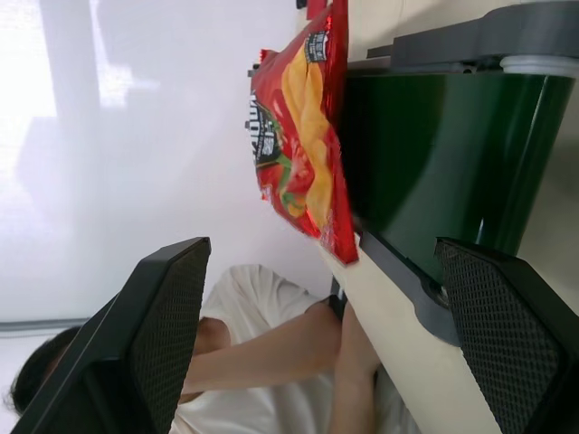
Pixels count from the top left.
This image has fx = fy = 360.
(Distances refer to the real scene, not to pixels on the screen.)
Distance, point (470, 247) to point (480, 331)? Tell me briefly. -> About 2 cm apart.
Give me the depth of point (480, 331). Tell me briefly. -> It's 8 cm away.
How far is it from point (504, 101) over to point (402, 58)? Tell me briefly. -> They're about 5 cm apart.
